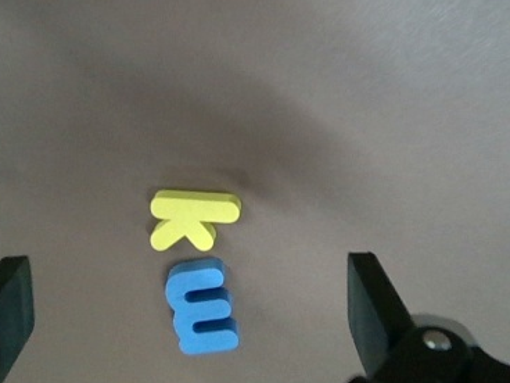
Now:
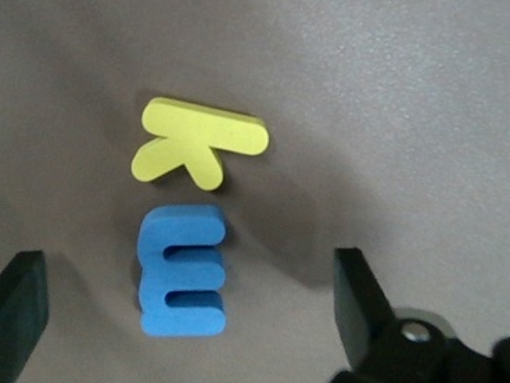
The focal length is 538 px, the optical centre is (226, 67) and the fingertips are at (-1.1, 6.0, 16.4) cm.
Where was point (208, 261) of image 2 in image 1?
[217, 298]
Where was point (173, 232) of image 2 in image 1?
[189, 281]
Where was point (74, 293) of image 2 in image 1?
[129, 332]
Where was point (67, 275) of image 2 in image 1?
[121, 320]
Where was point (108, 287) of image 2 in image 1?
[152, 325]
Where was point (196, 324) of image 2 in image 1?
[218, 343]
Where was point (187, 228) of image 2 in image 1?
[198, 277]
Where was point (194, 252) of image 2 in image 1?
[207, 294]
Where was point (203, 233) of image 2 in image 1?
[209, 280]
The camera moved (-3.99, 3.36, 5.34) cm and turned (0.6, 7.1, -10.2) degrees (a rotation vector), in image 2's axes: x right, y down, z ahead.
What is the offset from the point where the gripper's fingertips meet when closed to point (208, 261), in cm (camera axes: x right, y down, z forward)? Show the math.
In image 1: (217, 298)
Lens distortion: small
With the camera's turn undone = (217, 298) rotated by (-0.6, -7.1, 10.2) degrees = (108, 297)
Shift in x = 108 − 208 = -100 px
Pixels from centre = 108 − 226 = -118 px
Depth = (focal length × move right − pixels from centre × move ahead) ÷ shift = (538 × (-3.99) − (-118) × 5.34) ÷ (-100) = (-2146.62 − (-630.12)) ÷ (-100) = -1516.5 ÷ (-100) = 15.2 cm
Right of the camera = (x − centre x) × depth ÷ focal length = (208 − 226) × 15.2 ÷ 538 = -0.5 cm
Down from the camera = (y − centre y) × depth ÷ focal length = (261 − 67) × 15.2 ÷ 538 = 5.5 cm
Offset = (right, down, depth) − fingertips = (-0.5, 5.5, 15.2) − (-1.1, 6.0, 16.4) = (0.6, -0.5, -1.2) cm
Between the fingers? yes
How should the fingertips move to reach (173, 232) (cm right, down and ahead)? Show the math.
In image 1: (189, 281)
Lens distortion: small
With the camera's turn undone = (189, 281) rotated by (-0.6, -7.1, 10.2) degrees = (82, 276)
Shift in x = 82 − 173 = -91 px
Pixels from centre = 82 − 226 = -144 px
Depth = (focal length × move right − pixels from centre × move ahead) ÷ shift = (538 × (-3.99) − (-144) × 5.34) ÷ (-91) = (-2146.62 − (-768.96)) ÷ (-91) = -1377.66 ÷ (-91) = 15.1 cm
Right of the camera = (x − centre x) × depth ÷ focal length = (173 − 226) × 15.1 ÷ 538 = -1.5 cm
Down from the camera = (y − centre y) × depth ÷ focal length = (232 − 67) × 15.1 ÷ 538 = 4.6 cm
Offset = (right, down, depth) − fingertips = (-1.5, 4.6, 15.1) − (-1.1, 6.0, 16.4) = (-0.4, -1.4, -1.3) cm
Between the fingers? maybe
